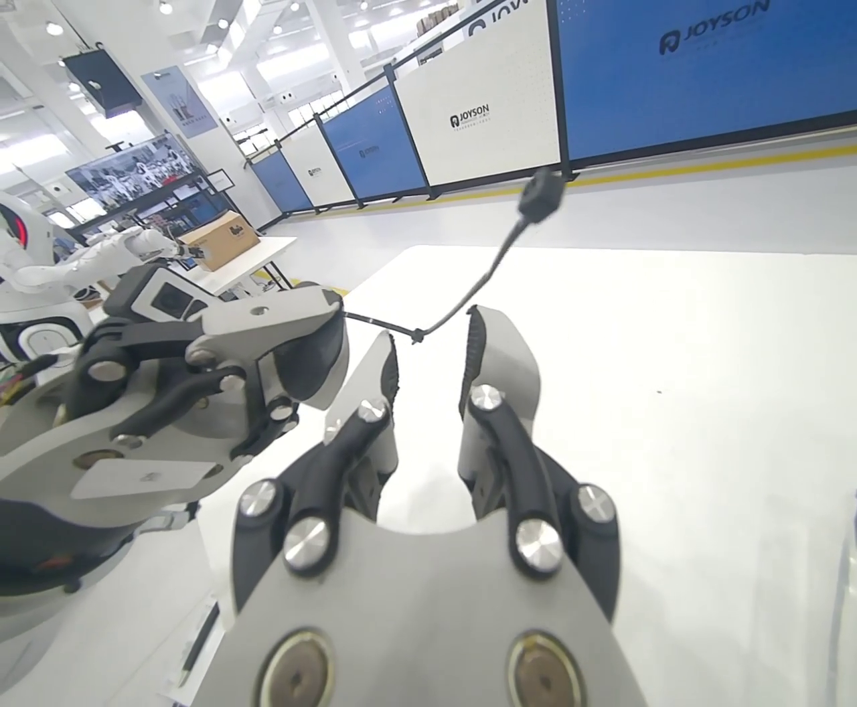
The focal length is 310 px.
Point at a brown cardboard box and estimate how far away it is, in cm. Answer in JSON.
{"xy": [227, 236], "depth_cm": 149.8}
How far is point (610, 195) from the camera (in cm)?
180.1
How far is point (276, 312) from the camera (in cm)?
11.4
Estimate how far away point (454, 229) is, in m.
2.284
